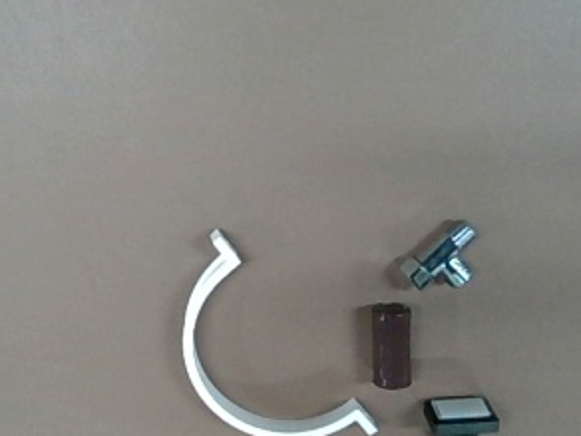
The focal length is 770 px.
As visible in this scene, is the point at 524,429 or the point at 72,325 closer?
the point at 72,325

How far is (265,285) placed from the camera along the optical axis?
594mm

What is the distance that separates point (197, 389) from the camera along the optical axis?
0.583m

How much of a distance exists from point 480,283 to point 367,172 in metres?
0.125

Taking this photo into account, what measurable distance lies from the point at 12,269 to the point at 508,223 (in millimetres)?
379

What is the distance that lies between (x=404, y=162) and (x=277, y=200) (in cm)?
9.8

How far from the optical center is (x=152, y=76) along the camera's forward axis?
55.9 cm

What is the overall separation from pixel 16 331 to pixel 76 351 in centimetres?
4.9

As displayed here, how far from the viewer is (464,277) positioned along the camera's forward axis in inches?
23.15

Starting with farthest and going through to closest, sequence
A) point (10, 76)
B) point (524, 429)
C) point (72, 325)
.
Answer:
point (524, 429) > point (72, 325) > point (10, 76)

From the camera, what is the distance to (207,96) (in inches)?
22.24

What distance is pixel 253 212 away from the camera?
1.912 ft

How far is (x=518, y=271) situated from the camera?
0.610 meters

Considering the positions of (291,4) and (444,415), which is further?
(444,415)

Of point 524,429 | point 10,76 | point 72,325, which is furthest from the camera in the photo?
point 524,429

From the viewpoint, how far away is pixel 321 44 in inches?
22.29

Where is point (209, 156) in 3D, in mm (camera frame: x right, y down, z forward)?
(-60, -45, 573)

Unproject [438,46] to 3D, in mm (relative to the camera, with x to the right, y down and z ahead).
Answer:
(104, -121, 574)

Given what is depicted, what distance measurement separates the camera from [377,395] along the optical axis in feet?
2.026

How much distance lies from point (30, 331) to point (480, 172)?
0.364m

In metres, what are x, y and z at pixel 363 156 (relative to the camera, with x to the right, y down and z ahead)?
(0.052, -0.045, 0.583)

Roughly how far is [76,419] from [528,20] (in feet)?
1.489
